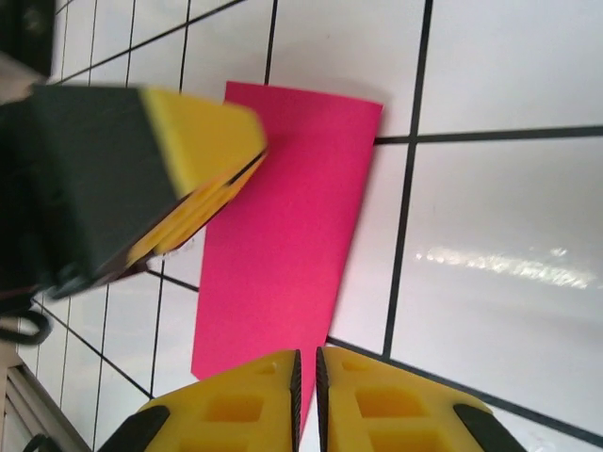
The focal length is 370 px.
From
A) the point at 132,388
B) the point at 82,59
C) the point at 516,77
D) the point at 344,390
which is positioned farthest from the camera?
the point at 82,59

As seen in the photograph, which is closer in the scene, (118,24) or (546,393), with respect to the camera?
(546,393)

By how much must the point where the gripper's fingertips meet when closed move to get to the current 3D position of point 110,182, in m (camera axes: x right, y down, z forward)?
(-0.059, -0.049, 0.018)

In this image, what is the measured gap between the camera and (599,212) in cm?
12.1

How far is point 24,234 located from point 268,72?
162 mm

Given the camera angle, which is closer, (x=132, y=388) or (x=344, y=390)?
(x=344, y=390)

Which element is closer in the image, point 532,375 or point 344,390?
point 344,390

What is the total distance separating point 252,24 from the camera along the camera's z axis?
23.8cm

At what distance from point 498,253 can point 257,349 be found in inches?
5.20

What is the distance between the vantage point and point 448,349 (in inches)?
5.92

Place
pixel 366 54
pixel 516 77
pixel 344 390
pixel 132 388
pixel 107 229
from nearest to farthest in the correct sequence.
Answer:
pixel 344 390 → pixel 107 229 → pixel 516 77 → pixel 366 54 → pixel 132 388

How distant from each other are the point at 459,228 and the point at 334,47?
0.376ft

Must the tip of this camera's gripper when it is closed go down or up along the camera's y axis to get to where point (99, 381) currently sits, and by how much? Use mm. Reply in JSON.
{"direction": "down", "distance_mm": 118}

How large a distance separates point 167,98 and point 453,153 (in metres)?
0.11

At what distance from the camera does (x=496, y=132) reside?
0.466 ft

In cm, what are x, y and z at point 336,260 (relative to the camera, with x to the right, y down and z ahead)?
(1.8, 1.5, 18.5)

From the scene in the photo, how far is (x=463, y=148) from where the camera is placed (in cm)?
15.0

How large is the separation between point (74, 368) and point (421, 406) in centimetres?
46.3

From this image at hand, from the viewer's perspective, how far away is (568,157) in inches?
4.99

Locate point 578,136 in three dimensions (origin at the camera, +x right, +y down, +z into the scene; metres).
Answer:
(0.094, -0.032, 0.125)

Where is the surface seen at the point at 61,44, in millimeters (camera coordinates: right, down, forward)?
(-320, -248, 493)

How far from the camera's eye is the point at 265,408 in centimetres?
6.3

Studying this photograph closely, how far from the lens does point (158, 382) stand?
0.967 ft

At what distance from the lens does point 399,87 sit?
0.556ft

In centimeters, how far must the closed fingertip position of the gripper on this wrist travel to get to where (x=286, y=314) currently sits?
10.4

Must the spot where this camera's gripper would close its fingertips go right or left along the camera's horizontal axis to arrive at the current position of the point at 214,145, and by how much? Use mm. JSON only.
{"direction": "left", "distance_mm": 31}

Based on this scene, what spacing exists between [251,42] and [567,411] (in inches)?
9.73
